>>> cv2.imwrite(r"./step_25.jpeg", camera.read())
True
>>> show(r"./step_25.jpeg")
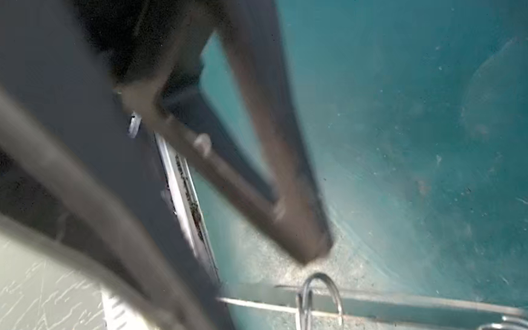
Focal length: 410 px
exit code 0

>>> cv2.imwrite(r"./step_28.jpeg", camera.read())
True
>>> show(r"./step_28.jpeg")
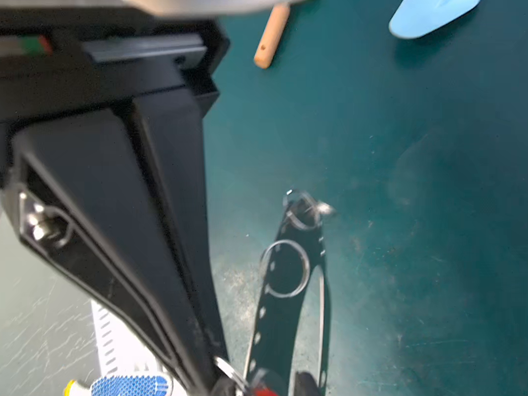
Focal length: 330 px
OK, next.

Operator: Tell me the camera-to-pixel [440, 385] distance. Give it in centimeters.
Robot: 26.9
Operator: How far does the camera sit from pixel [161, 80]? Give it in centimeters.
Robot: 8.7
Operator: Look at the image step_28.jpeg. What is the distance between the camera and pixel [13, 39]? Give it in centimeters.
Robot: 6.7
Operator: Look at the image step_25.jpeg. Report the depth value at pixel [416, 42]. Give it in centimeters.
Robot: 33.7
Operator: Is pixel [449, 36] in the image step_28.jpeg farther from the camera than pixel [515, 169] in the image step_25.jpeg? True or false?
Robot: true
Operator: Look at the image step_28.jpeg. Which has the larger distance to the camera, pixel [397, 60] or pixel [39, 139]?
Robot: pixel [397, 60]
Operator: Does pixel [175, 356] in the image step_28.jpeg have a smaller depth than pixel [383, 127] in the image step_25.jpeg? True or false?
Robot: true
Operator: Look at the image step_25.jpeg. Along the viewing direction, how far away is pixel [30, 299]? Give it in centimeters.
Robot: 52.3
